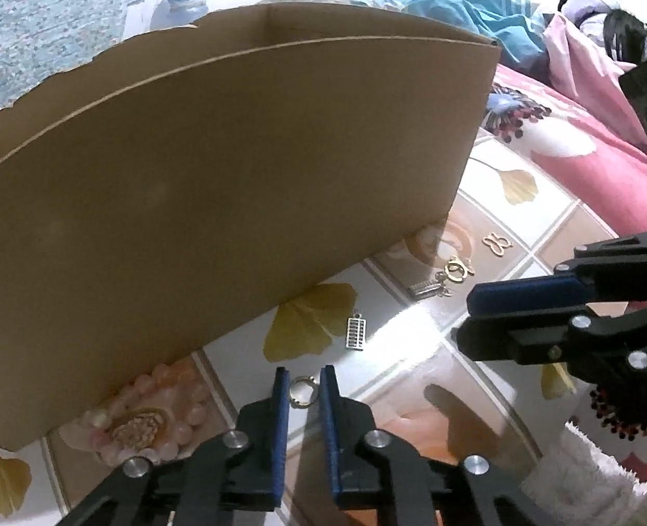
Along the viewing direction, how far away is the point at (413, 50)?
3.2 in
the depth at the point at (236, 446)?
2.8 in
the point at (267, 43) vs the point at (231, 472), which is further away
the point at (267, 43)
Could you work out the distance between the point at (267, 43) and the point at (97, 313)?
10.7 in
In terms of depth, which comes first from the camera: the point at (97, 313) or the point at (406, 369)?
the point at (97, 313)
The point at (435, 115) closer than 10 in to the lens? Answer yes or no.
yes
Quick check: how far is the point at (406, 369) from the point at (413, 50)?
4.8 in
